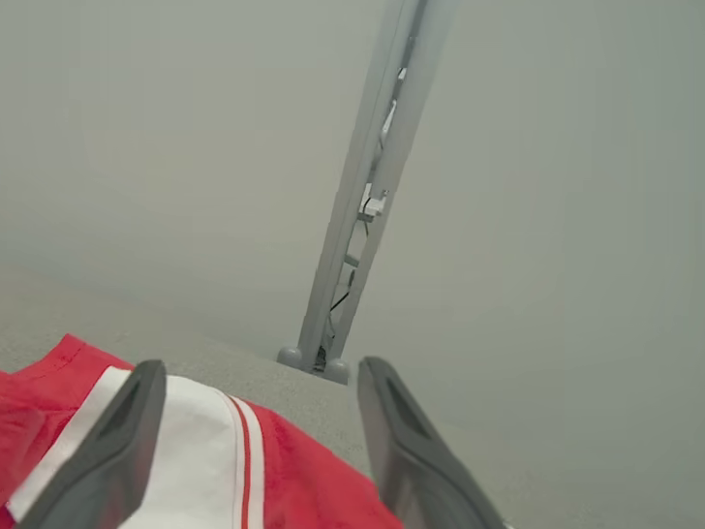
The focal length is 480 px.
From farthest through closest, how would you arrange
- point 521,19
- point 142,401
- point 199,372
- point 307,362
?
point 307,362 → point 521,19 → point 199,372 → point 142,401

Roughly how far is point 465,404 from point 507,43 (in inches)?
18.15

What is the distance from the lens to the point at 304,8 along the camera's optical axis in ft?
1.989

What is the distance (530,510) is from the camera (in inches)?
13.35

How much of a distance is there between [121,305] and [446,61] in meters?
0.459

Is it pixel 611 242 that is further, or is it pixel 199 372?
pixel 611 242

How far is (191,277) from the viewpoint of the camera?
70.7 centimetres

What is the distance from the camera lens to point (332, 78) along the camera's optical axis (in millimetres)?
623

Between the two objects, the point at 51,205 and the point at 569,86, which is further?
the point at 51,205

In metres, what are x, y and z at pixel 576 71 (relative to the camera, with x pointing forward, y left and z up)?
(0.603, -0.237, 0.206)

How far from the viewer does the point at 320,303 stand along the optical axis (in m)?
0.707

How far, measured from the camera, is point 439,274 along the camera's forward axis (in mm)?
678

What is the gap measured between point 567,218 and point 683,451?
36.4 centimetres

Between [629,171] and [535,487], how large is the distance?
0.406 m

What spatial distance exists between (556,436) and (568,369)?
0.349ft

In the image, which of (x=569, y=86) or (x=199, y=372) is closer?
(x=199, y=372)

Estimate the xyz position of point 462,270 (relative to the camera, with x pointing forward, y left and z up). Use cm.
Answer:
(67.4, -14.0, -1.0)

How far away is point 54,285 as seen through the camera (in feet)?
1.477

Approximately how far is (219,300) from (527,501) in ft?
1.650

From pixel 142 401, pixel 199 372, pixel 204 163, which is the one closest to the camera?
pixel 142 401

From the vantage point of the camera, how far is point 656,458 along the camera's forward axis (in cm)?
70.8

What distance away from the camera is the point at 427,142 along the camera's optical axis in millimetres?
639

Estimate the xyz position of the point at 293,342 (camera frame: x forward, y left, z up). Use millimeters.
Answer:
(723, 89, -118)
